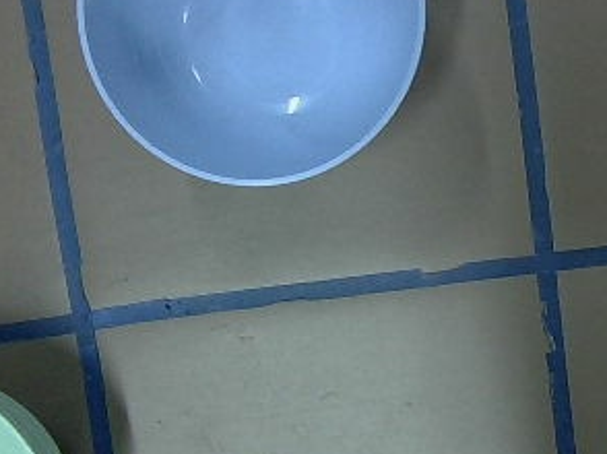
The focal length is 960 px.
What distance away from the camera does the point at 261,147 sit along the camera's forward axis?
46.5cm

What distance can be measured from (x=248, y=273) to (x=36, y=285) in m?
0.111

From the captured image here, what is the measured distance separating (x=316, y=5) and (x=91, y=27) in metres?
0.106

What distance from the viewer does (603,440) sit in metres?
0.478

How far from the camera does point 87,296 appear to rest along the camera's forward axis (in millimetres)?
518

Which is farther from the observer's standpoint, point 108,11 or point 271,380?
point 271,380

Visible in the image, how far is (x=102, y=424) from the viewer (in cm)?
52.1

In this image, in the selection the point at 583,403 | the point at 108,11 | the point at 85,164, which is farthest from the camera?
the point at 85,164

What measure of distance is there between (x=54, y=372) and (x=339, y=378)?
0.150m

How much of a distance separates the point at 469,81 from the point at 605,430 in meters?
0.194

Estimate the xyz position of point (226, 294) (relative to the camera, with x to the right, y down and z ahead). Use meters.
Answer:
(-0.039, 0.035, 0.507)

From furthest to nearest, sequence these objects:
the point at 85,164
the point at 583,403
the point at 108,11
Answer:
the point at 85,164
the point at 583,403
the point at 108,11

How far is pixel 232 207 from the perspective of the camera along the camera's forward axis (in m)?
0.504

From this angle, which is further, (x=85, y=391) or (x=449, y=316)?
(x=85, y=391)

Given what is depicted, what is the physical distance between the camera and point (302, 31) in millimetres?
479

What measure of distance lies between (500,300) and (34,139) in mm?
253

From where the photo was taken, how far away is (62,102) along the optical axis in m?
0.515

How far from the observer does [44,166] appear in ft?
1.701

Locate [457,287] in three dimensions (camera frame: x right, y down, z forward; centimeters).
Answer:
(7.9, 3.1, 48.7)

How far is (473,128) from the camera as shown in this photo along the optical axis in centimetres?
48.2

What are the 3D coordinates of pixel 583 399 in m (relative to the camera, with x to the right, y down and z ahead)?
(0.144, 0.089, 0.479)

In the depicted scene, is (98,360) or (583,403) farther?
(98,360)

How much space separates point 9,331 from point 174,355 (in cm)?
8.7
